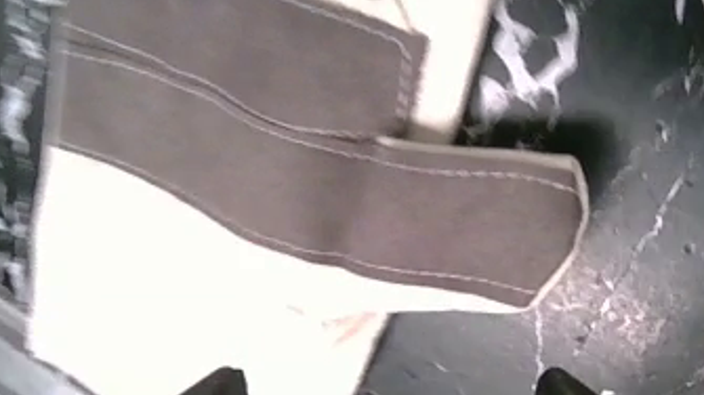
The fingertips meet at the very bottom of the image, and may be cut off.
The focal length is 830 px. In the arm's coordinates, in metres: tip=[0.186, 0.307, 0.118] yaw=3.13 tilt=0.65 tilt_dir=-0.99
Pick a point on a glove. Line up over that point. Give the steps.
Glove: pixel (242, 211)
Spot straight below the gripper: (510, 264)
Offset right in the picture ≈ -0.087 m
Offset up in the picture ≈ 0.004 m
Picture right, in the arm's axes = (cos(yaw), sin(yaw)) = (cos(3.13), sin(3.13)) = (-1.000, 0.012)
Picture up, in the arm's axes = (-sin(yaw), cos(yaw)) = (-0.012, -1.000)
Move = offset right · picture right + offset up · picture up = -0.087 · (-1.000, 0.012) + 0.004 · (-0.012, -1.000) = (0.087, -0.005) m
Goal = tip + move = (0.186, 0.307) + (0.087, -0.005) = (0.273, 0.302) m
Distance to move = √(0.087² + (-0.005)²) = 0.087 m
Already lined up (within 0.02 m)? 0.087 ≥ 0.02, so no
